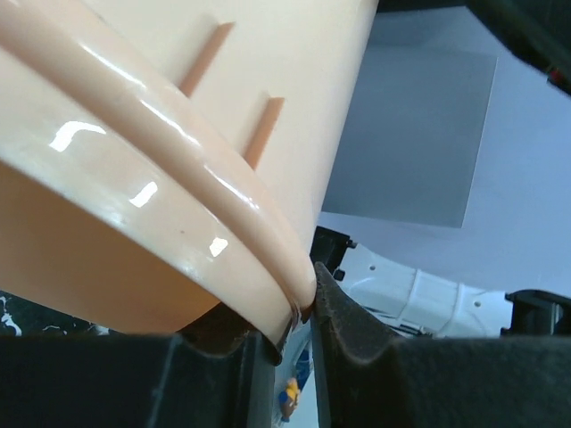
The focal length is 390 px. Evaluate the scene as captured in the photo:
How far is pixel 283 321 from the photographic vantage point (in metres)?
0.105

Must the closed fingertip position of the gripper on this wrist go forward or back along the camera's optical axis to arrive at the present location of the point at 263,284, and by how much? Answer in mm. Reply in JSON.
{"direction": "back", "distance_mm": 53}

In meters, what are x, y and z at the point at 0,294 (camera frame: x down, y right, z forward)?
(0.054, -0.189, 0.260)

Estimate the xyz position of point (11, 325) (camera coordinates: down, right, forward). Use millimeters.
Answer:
(78, -190, 270)

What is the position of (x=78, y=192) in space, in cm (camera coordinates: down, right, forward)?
(-0.4, -3.4, 6.4)

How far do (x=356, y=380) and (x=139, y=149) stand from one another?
0.053 metres

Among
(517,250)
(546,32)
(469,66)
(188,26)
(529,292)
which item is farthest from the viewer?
(517,250)

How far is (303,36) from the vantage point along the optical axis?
151 millimetres

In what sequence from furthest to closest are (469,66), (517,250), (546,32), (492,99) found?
(517,250) → (492,99) → (469,66) → (546,32)

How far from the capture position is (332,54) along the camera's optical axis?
0.170 metres

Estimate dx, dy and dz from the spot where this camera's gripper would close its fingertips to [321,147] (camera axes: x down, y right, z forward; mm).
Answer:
(-47, 12, 12)

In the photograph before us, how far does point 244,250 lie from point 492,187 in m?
0.658

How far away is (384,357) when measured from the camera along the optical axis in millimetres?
36

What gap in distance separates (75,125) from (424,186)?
380 millimetres

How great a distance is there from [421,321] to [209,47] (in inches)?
15.76

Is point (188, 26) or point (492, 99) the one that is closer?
point (188, 26)

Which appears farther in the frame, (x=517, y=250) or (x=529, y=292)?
(x=517, y=250)

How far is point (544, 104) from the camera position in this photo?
550 mm

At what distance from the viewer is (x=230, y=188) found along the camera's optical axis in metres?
0.080

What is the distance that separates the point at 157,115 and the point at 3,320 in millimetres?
274

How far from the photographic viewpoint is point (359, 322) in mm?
83

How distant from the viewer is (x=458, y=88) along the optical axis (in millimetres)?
374

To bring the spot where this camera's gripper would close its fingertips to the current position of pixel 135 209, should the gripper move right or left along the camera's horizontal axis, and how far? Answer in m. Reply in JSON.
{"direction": "left", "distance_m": 0.030}

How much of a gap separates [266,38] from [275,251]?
78 millimetres

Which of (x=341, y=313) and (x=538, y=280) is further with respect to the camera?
(x=538, y=280)

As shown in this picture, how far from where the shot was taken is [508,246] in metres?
0.669

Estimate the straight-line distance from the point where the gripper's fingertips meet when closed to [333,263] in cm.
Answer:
31.5
